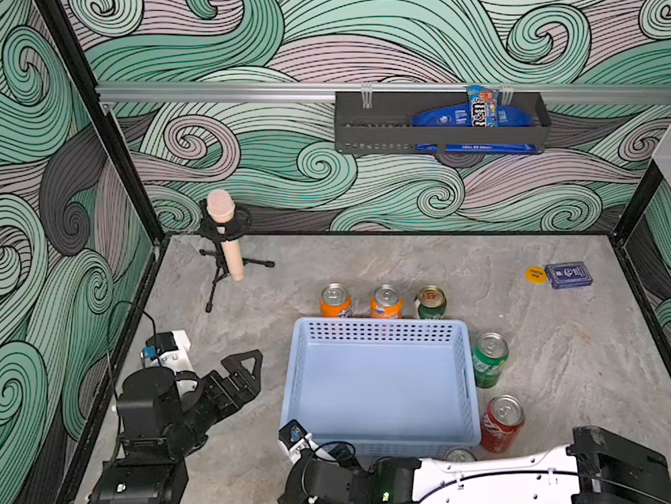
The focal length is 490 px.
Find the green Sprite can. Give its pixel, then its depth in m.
(490, 355), 0.890 m
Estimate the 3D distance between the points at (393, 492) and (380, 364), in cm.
45.7
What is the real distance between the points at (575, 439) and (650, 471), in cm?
8.5
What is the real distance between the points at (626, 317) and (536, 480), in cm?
74.4
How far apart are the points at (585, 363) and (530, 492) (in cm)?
61.7
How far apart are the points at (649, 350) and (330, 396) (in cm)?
67.2
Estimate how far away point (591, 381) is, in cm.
97.5
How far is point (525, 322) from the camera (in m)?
1.072
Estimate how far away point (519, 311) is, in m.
1.089
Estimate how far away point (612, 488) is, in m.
0.490
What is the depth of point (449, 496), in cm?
51.3
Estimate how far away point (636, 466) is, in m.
0.462
